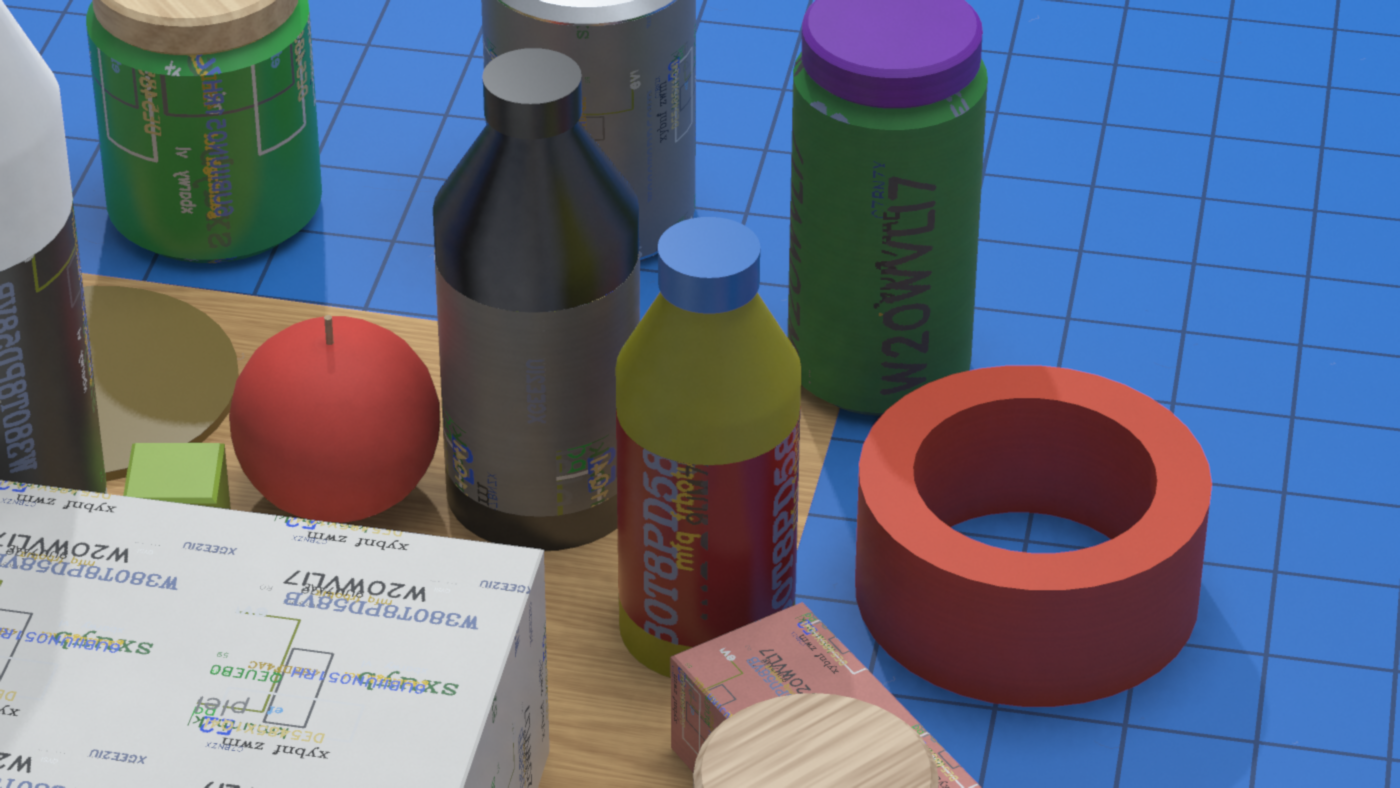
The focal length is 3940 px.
(1) Looking at this photo, what's the depth of the surface at [876, 773]? No need to be exact. Tell me briefly.
Solution: Estimated at 3 feet.
(2) Estimate the distance between the camera and the bottle @ [534, 312]. No need to be exact. Tell me briefly.
Solution: 4 feet.
(3) Can you tell how far the surface at [584, 505] is from the camera? No need to be exact. Tell me briefly.
Solution: 4 feet, roughly.
(4) What's the distance to the jar @ [885, 197] from the camera position? No need to be exact. Tell me briefly.
Solution: The depth is 4 feet.
